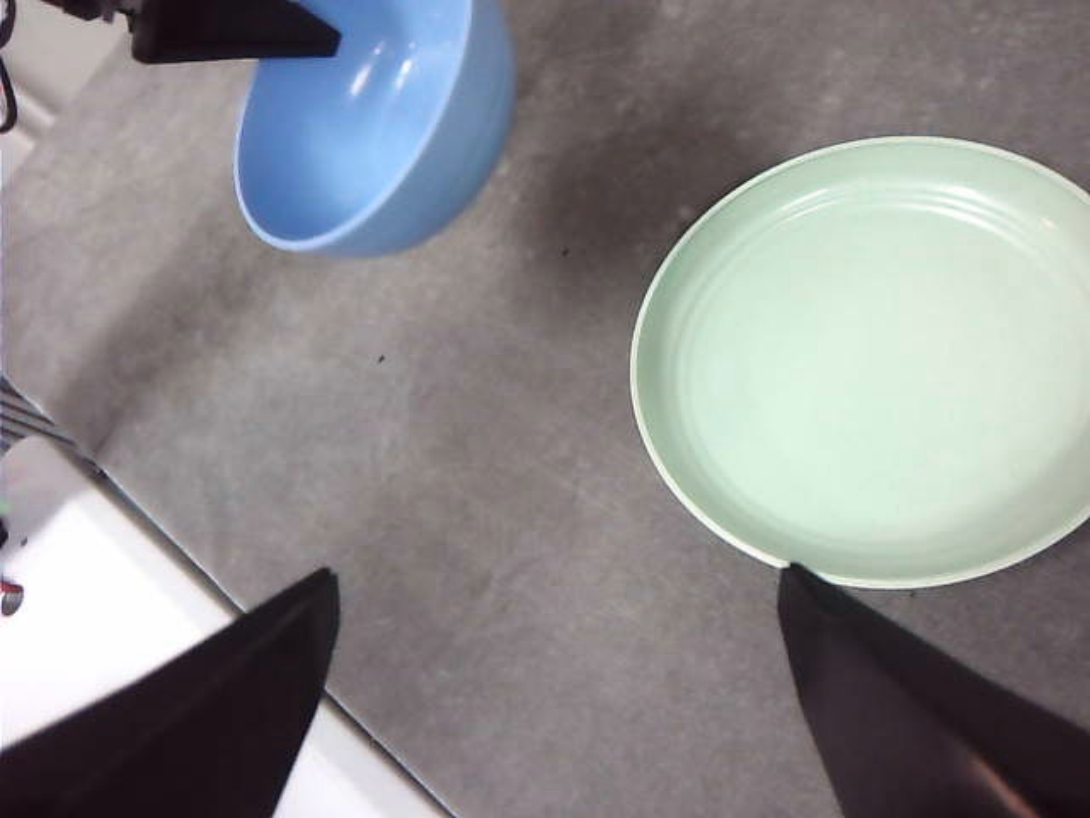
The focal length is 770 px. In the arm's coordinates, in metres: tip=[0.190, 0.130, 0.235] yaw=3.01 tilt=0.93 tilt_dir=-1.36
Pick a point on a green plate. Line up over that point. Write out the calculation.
Green plate: pixel (860, 345)
Where the gripper would land: (781, 725)
Error right in the picture ≈ 0.055 m
Error up in the picture ≈ 0.150 m
Picture right, in the arm's axes = (cos(yaw), sin(yaw)) = (cos(3.01), sin(3.01)) = (-0.991, 0.131)
Picture up, in the arm's axes = (-sin(yaw), cos(yaw)) = (-0.131, -0.991)
Move = error right × picture right + error up × picture up = 0.055 × (-0.991, 0.131) + 0.150 × (-0.131, -0.991) = (-0.074, -0.141) m
Goal = tip + move = (0.190, 0.130) + (-0.074, -0.141) = (0.116, -0.011) m
Distance to move = √((-0.074)² + (-0.141)²) = 0.159 m
Already lined up (within 0.02 m)? 0.159 ≥ 0.02, so no
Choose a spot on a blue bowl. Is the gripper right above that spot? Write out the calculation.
Blue bowl: pixel (365, 145)
Where the gripper would land: (781, 725)
Error right in the picture ≈ -0.130 m
Error up in the picture ≈ 0.229 m
Picture right, in the arm's axes = (cos(yaw), sin(yaw)) = (cos(3.01), sin(3.01)) = (-0.991, 0.131)
Picture up, in the arm's axes = (-sin(yaw), cos(yaw)) = (-0.131, -0.991)
Move = error right × picture right + error up × picture up = -0.130 × (-0.991, 0.131) + 0.229 × (-0.131, -0.991) = (0.099, -0.244) m
Goal = tip + move = (0.190, 0.130) + (0.099, -0.244) = (0.289, -0.114) m
Distance to move = √(0.099² + (-0.244)²) = 0.263 m
Lined up (within 0.02 m)? 0.263 ≥ 0.02, so no
